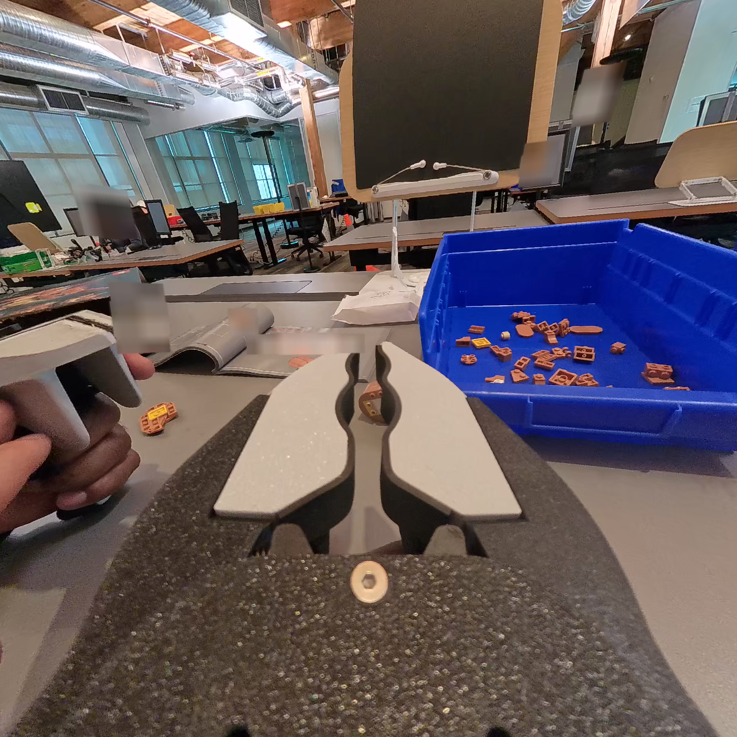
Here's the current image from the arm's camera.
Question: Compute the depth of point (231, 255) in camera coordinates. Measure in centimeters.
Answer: 284.9 cm

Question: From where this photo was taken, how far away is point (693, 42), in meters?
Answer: 4.437 m

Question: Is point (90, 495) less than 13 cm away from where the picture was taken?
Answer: no

